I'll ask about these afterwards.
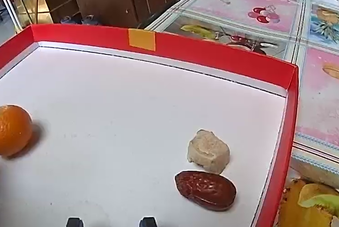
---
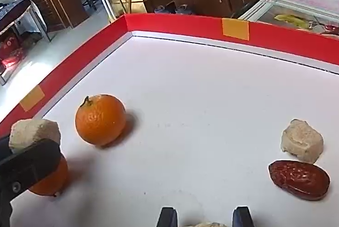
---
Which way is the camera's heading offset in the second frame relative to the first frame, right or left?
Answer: left
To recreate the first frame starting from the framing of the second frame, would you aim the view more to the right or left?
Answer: right
